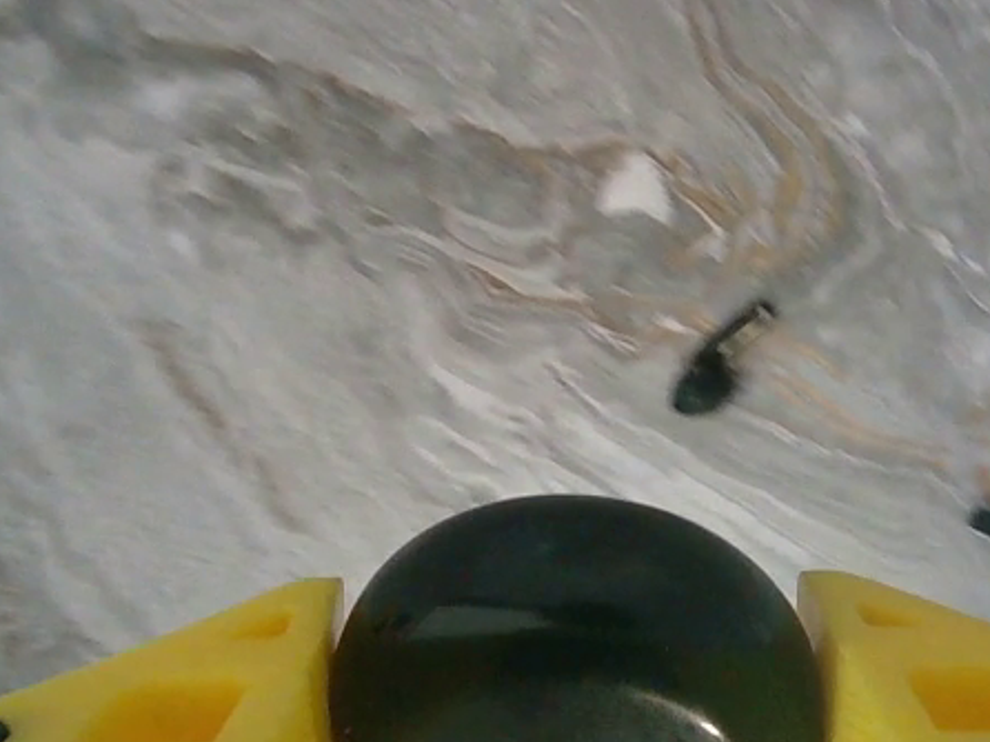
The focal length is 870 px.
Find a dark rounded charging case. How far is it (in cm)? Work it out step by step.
Pixel: (558, 663)
Edges: (334, 663), (815, 663)
Span in pixels = 815 − 334 = 481 px
Real span ≈ 4.3 cm
Distance = focal length × real span / span in pixels = 870 × 4.3 / 481 = 7.8 cm
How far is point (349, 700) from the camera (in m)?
0.077
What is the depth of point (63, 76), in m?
0.398
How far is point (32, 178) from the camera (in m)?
0.408
